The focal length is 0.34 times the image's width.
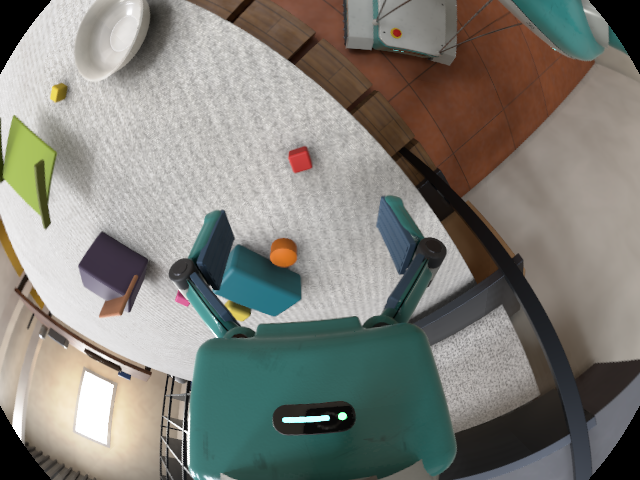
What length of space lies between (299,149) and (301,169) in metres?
0.03

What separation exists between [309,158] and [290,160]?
0.02 m

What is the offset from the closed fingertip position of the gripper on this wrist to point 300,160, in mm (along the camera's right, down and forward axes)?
(-12, -76, 102)

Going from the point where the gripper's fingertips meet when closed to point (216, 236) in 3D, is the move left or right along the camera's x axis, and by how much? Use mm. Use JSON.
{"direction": "left", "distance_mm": 46}

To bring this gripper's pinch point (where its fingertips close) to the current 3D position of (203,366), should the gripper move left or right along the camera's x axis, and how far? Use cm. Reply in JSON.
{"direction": "left", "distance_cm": 2.1}

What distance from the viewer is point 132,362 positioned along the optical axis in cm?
375.0

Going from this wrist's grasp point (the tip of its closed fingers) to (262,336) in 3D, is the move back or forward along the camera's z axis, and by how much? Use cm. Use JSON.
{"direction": "back", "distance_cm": 7.7}

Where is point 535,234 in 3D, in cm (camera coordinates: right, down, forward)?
(121.7, -3.1, 79.4)

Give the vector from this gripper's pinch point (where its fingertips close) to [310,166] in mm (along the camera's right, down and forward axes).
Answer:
(-1, -71, 108)

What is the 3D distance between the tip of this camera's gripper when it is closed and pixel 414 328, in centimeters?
9.8

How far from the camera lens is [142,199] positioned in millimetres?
262

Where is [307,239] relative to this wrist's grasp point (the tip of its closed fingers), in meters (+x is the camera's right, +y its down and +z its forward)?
(-0.010, 0.014, 0.218)

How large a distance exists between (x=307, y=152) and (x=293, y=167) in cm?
2.4

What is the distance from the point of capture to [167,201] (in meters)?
0.27

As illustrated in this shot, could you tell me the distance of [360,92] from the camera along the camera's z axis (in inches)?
30.84

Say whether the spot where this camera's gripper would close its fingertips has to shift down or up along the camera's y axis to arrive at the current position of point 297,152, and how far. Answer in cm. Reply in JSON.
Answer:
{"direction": "up", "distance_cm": 8.5}

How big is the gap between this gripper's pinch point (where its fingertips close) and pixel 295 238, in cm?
21.6

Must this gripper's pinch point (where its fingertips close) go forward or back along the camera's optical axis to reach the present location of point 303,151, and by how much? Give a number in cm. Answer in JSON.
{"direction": "forward", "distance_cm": 9.7}

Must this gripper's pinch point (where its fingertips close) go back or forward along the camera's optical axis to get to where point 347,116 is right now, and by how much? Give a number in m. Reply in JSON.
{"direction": "forward", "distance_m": 0.091}

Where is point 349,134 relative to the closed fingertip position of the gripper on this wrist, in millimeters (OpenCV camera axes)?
(46, -114, 107)
